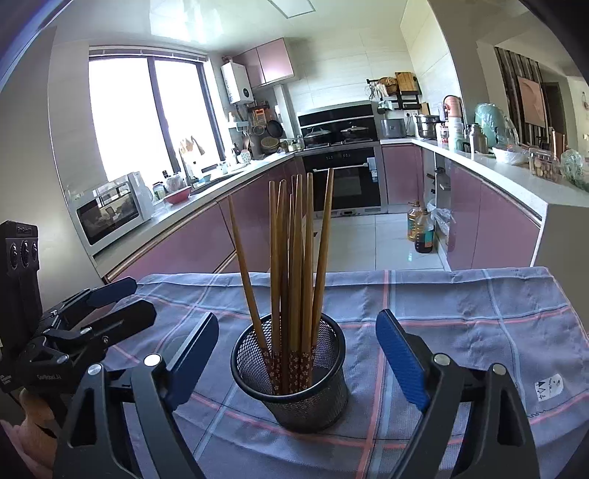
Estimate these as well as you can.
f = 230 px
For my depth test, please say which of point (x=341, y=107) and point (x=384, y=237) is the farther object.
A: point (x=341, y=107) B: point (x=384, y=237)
A
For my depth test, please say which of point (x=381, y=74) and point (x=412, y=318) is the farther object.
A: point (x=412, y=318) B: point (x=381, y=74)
B
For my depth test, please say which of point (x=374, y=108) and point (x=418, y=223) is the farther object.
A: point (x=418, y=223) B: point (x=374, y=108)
B
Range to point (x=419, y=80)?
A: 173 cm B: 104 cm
A
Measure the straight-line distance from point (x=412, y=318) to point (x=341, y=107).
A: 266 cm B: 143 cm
A
